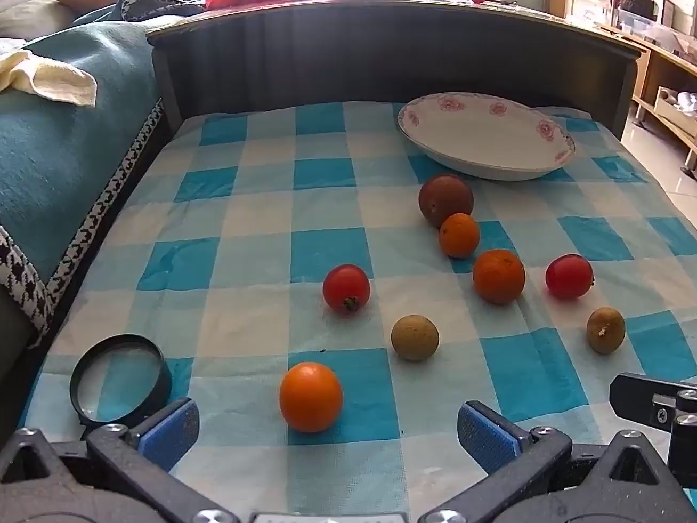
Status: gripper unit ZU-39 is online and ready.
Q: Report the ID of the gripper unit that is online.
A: The gripper unit that is online is ZU-39.
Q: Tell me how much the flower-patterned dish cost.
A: I can't tell what the dish cost from a photo.
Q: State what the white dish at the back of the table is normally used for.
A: Serving food.
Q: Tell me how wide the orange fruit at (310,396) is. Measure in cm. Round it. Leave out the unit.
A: 3
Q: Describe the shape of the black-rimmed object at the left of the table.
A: It is a round ring.
